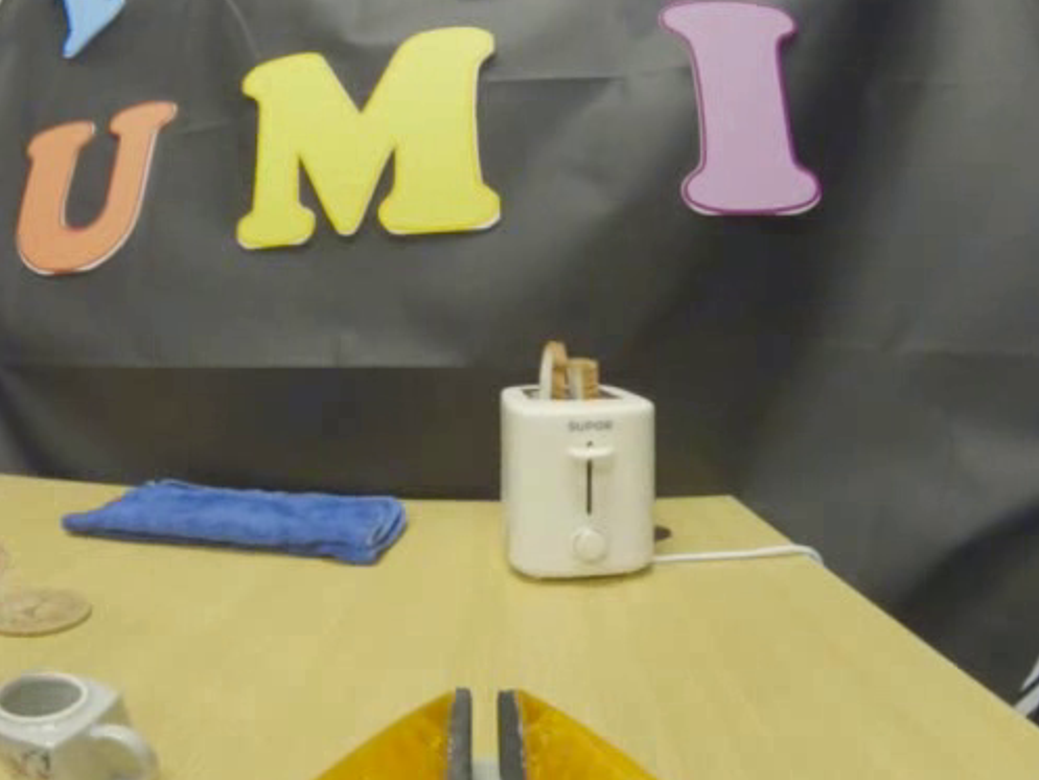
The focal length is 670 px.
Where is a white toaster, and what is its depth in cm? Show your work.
Pixel: (578, 444)
Edges: (502, 482), (653, 482)
Apparent size = 653 - 502 = 151 px
Physical size ≈ 12.4 cm
Depth = focal length · physical size / apparent size = 670 · 12.4 / 151 = 55.0 cm
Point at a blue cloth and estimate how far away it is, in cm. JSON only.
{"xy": [345, 528], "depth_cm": 62.5}
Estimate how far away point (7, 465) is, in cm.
88.7
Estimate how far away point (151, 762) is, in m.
0.201
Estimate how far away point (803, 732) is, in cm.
27.2
